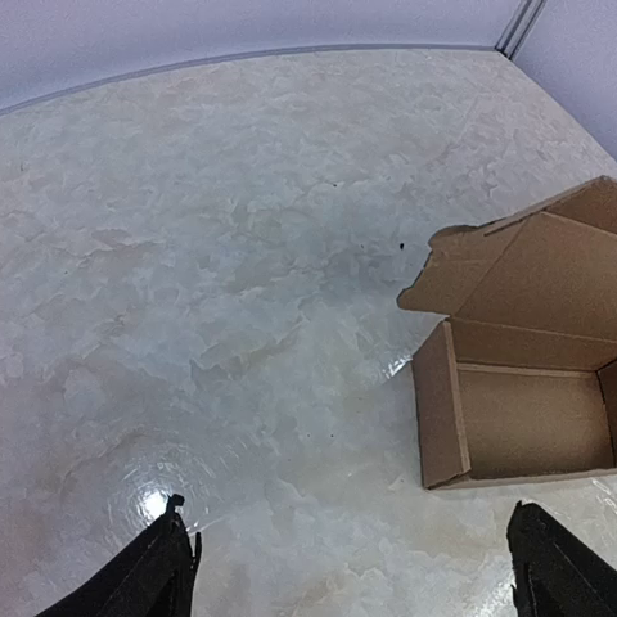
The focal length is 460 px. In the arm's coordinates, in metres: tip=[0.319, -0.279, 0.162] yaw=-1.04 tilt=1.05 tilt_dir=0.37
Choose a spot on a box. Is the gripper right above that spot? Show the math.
Box: pixel (532, 388)
Where the gripper would land: (272, 552)
Gap right in the picture ≈ 0.186 m
Gap up in the picture ≈ 0.112 m
Picture right, in the arm's axes = (cos(yaw), sin(yaw)) = (cos(-1.04), sin(-1.04)) = (0.506, -0.862)
Picture up, in the arm's axes = (-sin(yaw), cos(yaw)) = (0.862, 0.506)
Move = gap right * picture right + gap up * picture up = 0.186 * (0.506, -0.862) + 0.112 * (0.862, 0.506) = (0.191, -0.104) m
Goal = tip + move = (0.319, -0.279) + (0.191, -0.104) = (0.510, -0.383) m
Length of the move = sqrt(0.191^2 + (-0.104)^2) = 0.217 m
Lined up (within 0.02 m)? 0.217 >= 0.02, so no
